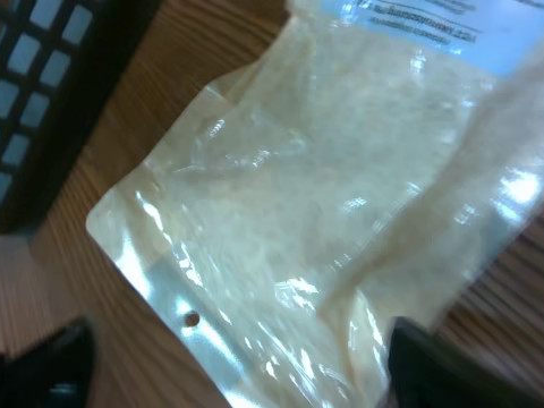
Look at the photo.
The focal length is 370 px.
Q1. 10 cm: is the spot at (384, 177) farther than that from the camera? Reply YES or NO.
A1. YES.

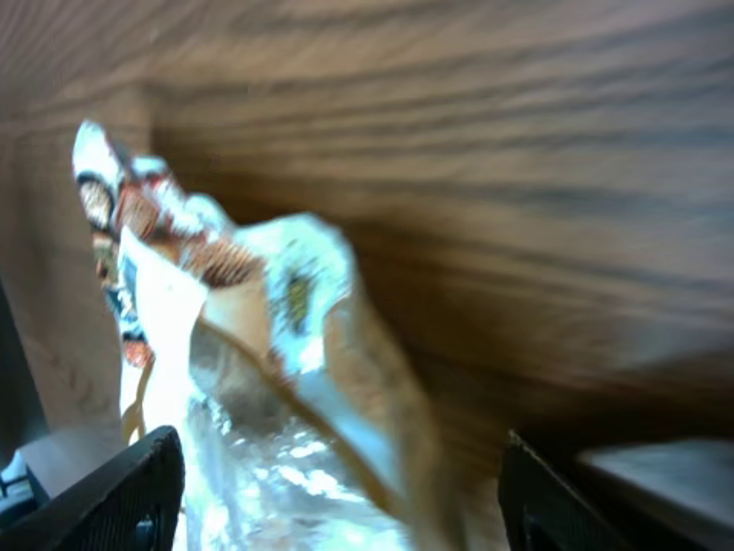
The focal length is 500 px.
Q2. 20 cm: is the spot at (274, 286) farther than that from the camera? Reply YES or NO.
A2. NO.

